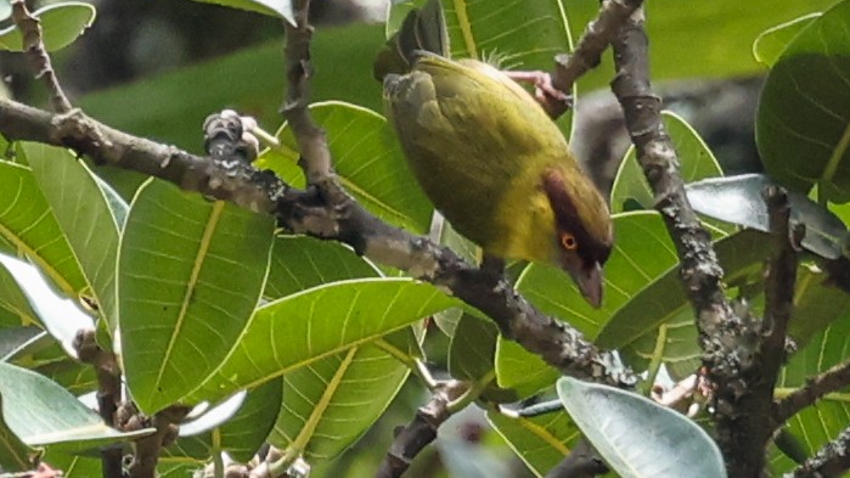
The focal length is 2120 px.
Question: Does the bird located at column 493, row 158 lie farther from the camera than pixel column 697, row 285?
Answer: Yes

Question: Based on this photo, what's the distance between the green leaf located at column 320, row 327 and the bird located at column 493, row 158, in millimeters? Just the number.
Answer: 176

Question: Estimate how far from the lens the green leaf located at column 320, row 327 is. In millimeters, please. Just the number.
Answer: 596

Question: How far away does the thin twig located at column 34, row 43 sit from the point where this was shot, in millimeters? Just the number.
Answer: 556

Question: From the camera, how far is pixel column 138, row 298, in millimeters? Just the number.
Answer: 587

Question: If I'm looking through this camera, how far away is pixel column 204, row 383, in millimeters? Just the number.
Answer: 599

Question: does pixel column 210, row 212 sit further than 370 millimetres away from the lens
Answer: Yes

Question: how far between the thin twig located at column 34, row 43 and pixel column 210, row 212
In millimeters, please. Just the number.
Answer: 68

